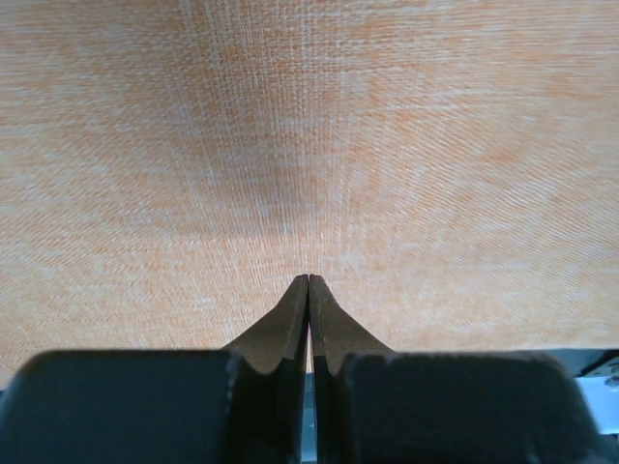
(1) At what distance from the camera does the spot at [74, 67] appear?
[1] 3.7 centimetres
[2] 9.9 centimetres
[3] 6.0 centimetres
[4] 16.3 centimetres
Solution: 2
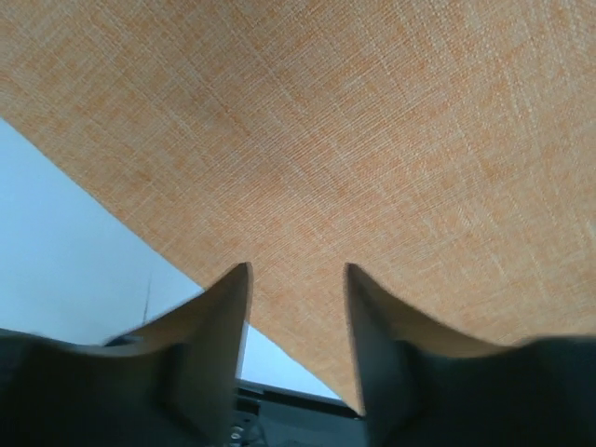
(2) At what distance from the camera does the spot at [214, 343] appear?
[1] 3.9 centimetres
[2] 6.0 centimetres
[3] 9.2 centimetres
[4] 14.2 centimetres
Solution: 3
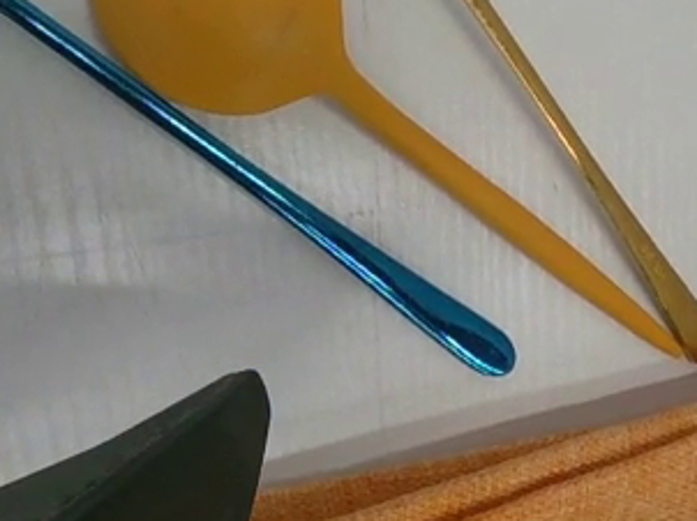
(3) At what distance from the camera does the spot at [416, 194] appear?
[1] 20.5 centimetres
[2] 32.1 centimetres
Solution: 1
